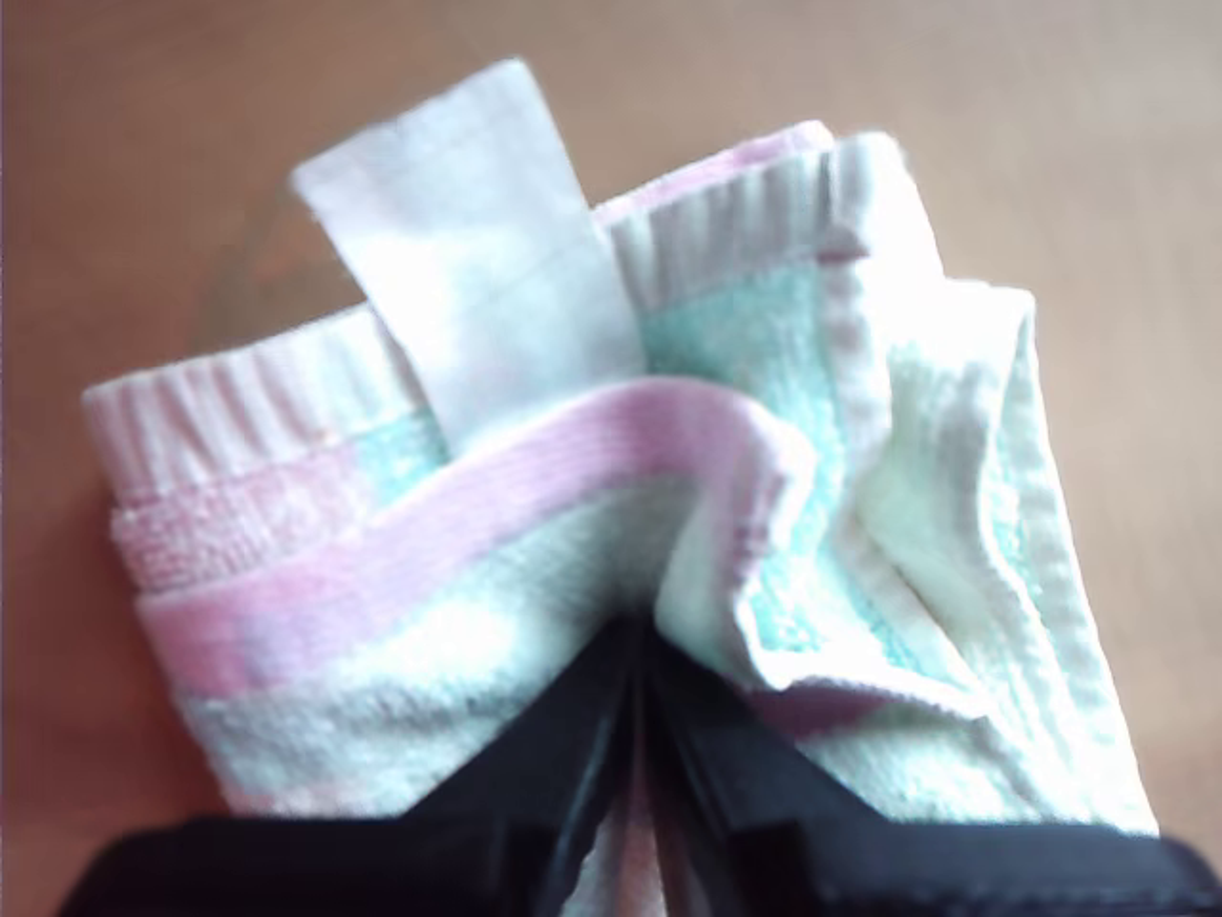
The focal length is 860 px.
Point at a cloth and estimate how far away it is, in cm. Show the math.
Position in the image: (778, 268)
Edge pixels: (167, 666), (1051, 460)
Size in the image = sqrt((1051 - 167)^2 + (666 - 460)^2) = 908 px
Physical size ≈ 11.9 cm
Distance from the camera = focal length * physical size / size in the image = 860 * 11.9 / 908 = 11.3 cm
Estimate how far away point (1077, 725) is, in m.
0.12
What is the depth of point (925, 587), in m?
0.12
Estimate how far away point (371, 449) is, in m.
0.11
